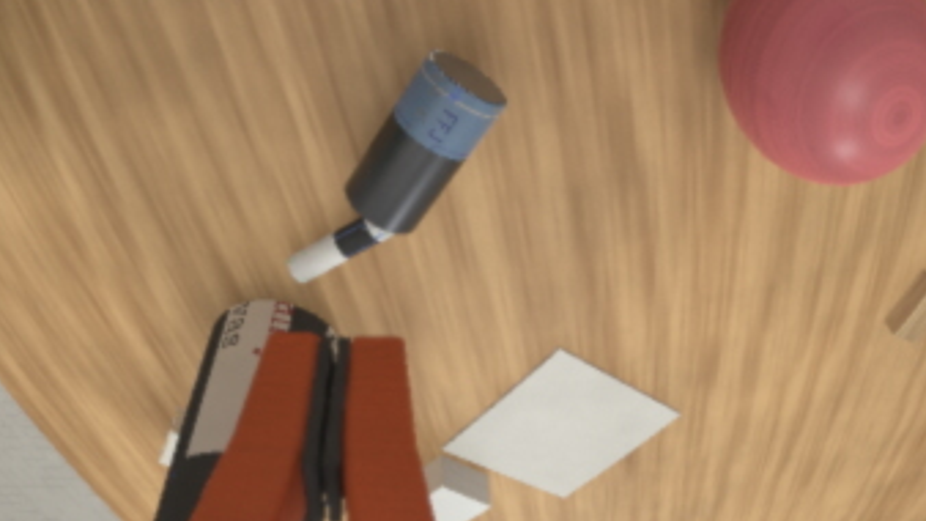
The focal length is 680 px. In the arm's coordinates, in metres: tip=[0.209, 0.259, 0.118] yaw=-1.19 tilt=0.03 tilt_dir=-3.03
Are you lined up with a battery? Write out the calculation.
Battery: at (423, 143)
Going straight down, the gripper lands at: (369, 111)
Error right in the image ≈ 0.016 m
Error up in the image ≈ 0.002 m
Image right, in the arm's axes = (cos(yaw), sin(yaw)) = (cos(-1.19), sin(-1.19)) = (0.372, -0.928)
Image up, in the arm's axes = (-sin(yaw), cos(yaw)) = (0.928, 0.372)
Move = error right · image right + error up · image up = 0.016 · (0.372, -0.928) + 0.002 · (0.928, 0.372) = (0.008, -0.014) m
Target = tip + move = (0.209, 0.259) + (0.008, -0.014) = (0.217, 0.245) m
Distance to move = √(0.008² + (-0.014)²) = 0.016 m
Lined up (within 0.02 m)? 0.016 < 0.02, so yes
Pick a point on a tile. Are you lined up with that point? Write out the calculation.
Tile: at (560, 423)
Going straight down, the gripper lands at: (369, 111)
Error right in the image ≈ 0.085 m
Error up in the image ≈ -0.144 m
Image right, in the arm's axes = (cos(yaw), sin(yaw)) = (cos(-1.19), sin(-1.19)) = (0.372, -0.928)
Image up, in the arm's axes = (-sin(yaw), cos(yaw)) = (0.928, 0.372)
Move = error right · image right + error up · image up = 0.085 · (0.372, -0.928) + (-0.144) · (0.928, 0.372) = (-0.102, -0.132) m
Target = tip + move = (0.209, 0.259) + (-0.102, -0.132) = (0.107, 0.127) m
Distance to move = √((-0.102)² + (-0.132)²) = 0.167 m
Lined up (within 0.02 m)? 0.167 ≥ 0.02, so no
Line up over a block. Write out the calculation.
Block: at (456, 492)
Going straight down, the gripper lands at: (369, 111)
Error right in the image ≈ 0.041 m
Error up in the image ≈ -0.176 m
Image right, in the arm's axes = (cos(yaw), sin(yaw)) = (cos(-1.19), sin(-1.19)) = (0.372, -0.928)
Image up, in the arm's axes = (-sin(yaw), cos(yaw)) = (0.928, 0.372)
Move = error right · image right + error up · image up = 0.041 · (0.372, -0.928) + (-0.176) · (0.928, 0.372) = (-0.148, -0.104) m
Target = tip + move = (0.209, 0.259) + (-0.148, -0.104) = (0.061, 0.155) m
Distance to move = √((-0.148)² + (-0.104)²) = 0.181 m
Lined up before moving (within 0.02 m)? 0.181 ≥ 0.02, so no
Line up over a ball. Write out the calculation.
Ball: at (831, 64)
Going straight down, the gripper lands at: (369, 111)
Error right in the image ≈ 0.107 m
Error up in the image ≈ 0.048 m
Image right, in the arm's axes = (cos(yaw), sin(yaw)) = (cos(-1.19), sin(-1.19)) = (0.372, -0.928)
Image up, in the arm's axes = (-sin(yaw), cos(yaw)) = (0.928, 0.372)
Move = error right · image right + error up · image up = 0.107 · (0.372, -0.928) + 0.048 · (0.928, 0.372) = (0.084, -0.081) m
Target = tip + move = (0.209, 0.259) + (0.084, -0.081) = (0.293, 0.178) m
Distance to move = √(0.084² + (-0.081)²) = 0.117 m
Lined up before moving (within 0.02 m)? 0.117 ≥ 0.02, so no
